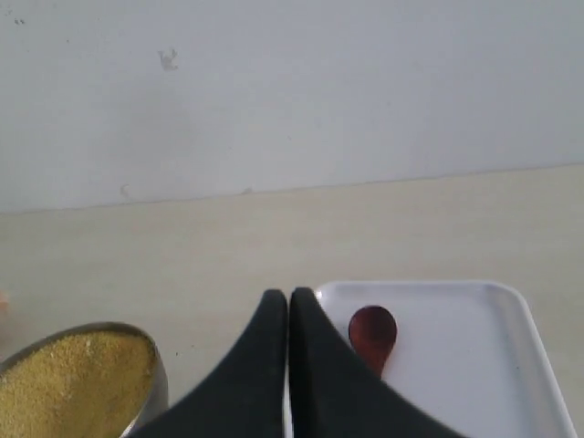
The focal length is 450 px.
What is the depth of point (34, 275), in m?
0.608
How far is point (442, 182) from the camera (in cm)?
66.0
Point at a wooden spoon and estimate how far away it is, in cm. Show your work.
Pixel: (373, 337)
Edges: (348, 330), (393, 347)
Span in pixels = sqrt((393 - 348)**2 + (347 - 330)**2) = 48 px
Physical span ~ 4.0 cm
Distance from the camera = focal length * physical span / span in pixels = 450 * 4.0 / 48 = 37.5 cm
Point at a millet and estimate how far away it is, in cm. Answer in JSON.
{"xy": [78, 384], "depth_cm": 34.4}
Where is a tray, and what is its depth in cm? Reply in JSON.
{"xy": [456, 384], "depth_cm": 34.9}
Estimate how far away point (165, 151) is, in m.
0.718
